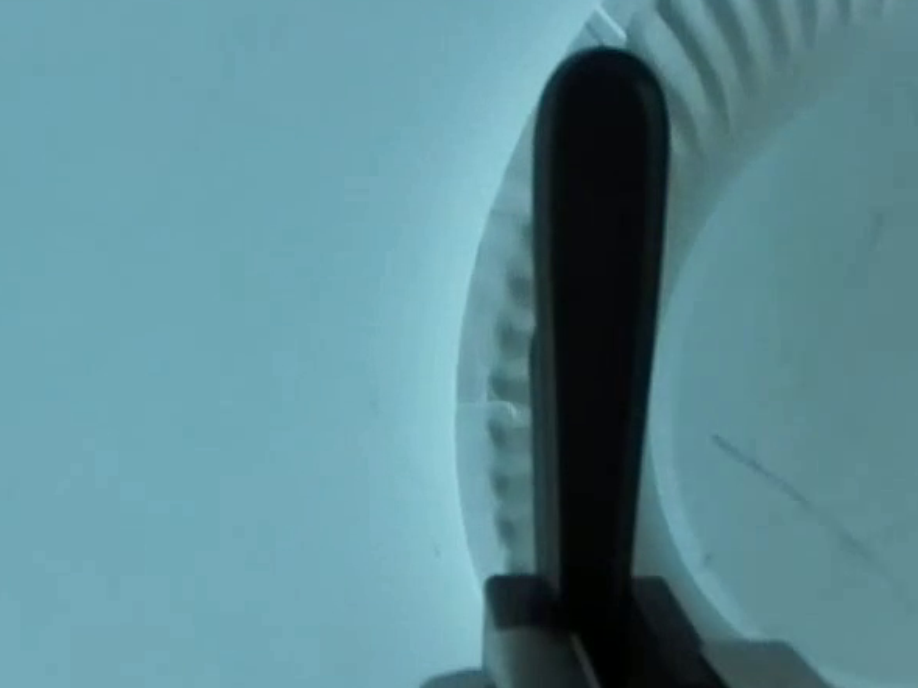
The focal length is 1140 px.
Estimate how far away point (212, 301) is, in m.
0.216
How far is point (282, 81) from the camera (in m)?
0.209
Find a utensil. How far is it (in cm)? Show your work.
Location: (603, 300)
Edges: (594, 652), (603, 47)
Size in the image = √((603 − 594)² + (652 − 47)²) = 605 px
Physical size ≈ 7.3 cm
Distance from the camera = focal length × physical size ÷ size in the image = 1140 × 7.3 ÷ 605 = 13.8 cm
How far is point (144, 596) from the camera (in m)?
0.228
